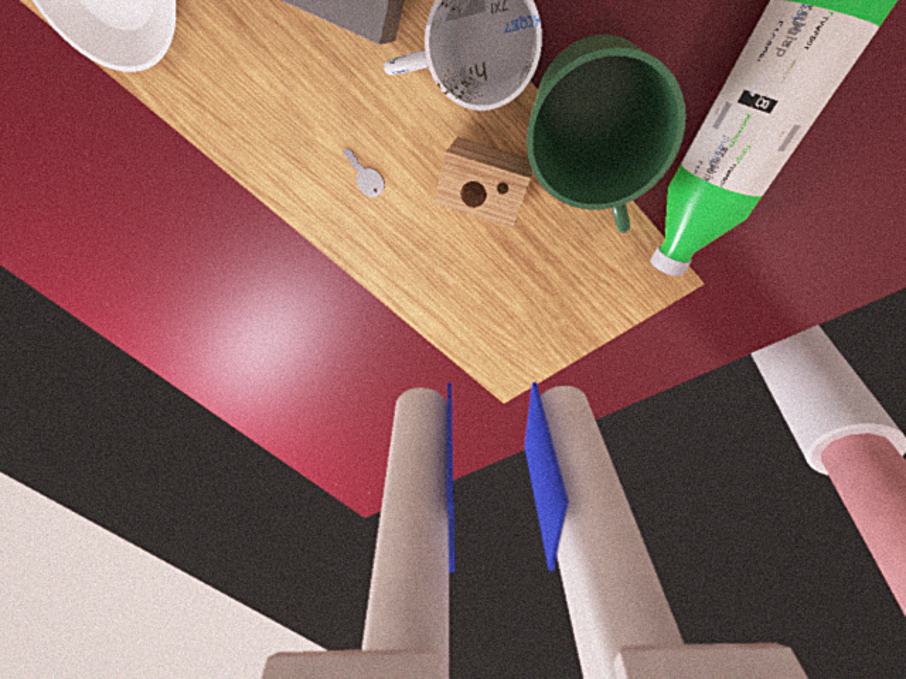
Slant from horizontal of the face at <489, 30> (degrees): 0°
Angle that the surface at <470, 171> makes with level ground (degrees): 0°
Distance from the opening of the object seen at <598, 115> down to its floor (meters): 0.112 m
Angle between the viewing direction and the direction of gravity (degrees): 39°
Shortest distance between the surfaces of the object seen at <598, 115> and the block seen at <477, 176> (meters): 0.018 m
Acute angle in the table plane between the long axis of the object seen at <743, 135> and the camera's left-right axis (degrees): 77°
